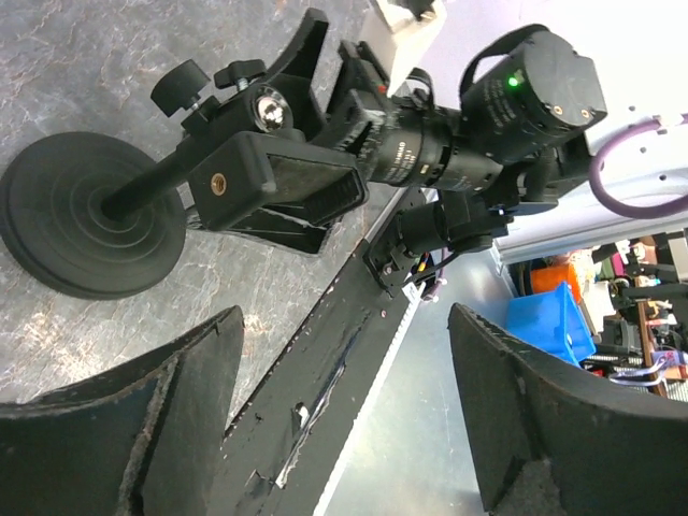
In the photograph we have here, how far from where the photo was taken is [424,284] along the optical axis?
1.977 feet

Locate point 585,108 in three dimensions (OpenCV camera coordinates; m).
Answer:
(0.126, -0.081, 0.224)

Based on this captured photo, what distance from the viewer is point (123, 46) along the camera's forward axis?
32.1cm

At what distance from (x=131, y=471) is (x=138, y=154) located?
0.28 metres

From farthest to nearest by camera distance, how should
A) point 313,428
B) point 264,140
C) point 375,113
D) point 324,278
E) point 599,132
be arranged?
point 324,278 > point 313,428 > point 599,132 > point 375,113 > point 264,140

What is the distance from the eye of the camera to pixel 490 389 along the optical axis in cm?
10.4

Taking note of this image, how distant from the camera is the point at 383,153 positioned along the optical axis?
0.25m

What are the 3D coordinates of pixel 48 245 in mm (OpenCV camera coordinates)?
(-175, -8, 242)

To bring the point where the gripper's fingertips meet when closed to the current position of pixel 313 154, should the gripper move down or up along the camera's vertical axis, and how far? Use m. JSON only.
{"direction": "up", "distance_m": 0.060}

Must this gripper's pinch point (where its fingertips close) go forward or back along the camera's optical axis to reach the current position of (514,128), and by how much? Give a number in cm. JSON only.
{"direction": "forward", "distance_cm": 8.2}

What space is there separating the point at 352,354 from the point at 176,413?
1.200 feet

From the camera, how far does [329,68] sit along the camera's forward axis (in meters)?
0.54

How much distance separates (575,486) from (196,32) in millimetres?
433

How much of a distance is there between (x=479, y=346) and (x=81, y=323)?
251 millimetres

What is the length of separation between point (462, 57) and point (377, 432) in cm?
59.4

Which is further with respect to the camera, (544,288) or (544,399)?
(544,288)

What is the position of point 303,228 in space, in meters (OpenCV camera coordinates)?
(-0.028, -0.019, 0.256)

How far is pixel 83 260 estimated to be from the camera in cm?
25.5

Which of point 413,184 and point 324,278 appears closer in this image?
point 413,184

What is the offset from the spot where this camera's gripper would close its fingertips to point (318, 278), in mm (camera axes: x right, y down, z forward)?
(-31, 2, 290)

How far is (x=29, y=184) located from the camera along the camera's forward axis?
24.3 cm

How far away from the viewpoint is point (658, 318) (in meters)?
3.27

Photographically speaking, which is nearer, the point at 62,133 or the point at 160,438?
the point at 160,438

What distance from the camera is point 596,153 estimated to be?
0.30m

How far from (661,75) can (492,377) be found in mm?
704

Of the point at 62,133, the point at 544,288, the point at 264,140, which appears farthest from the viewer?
the point at 544,288

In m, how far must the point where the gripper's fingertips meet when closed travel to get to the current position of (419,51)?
0.15
